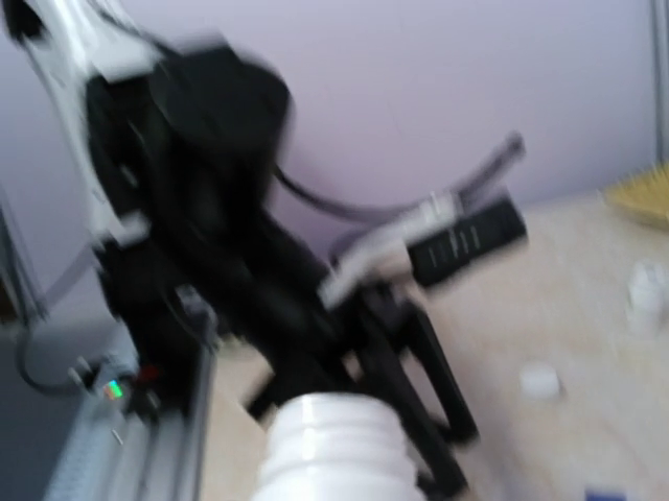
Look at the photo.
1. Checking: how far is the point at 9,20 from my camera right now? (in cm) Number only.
39.1
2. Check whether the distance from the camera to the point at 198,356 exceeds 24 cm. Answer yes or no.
yes
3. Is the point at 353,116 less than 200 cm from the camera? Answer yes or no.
yes
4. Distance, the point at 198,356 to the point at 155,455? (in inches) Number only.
5.6
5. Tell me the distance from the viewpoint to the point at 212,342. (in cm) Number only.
57.6
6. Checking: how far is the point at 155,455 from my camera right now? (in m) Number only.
0.415
